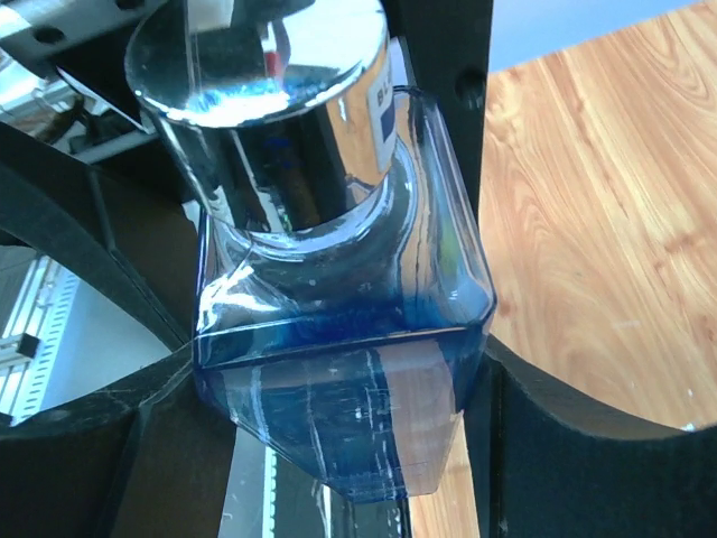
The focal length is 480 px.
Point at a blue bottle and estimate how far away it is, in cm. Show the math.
Pixel: (346, 288)
Edge pixels: (200, 270), (469, 209)
Span in pixels = sqrt((469 - 200)^2 + (270 - 209)^2) = 276 px
Real span ≈ 5.6 cm
Distance = focal length * real span / span in pixels = 480 * 5.6 / 276 = 9.7 cm
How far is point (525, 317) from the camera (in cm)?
45.2
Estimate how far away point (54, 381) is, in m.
0.63
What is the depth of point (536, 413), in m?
0.08
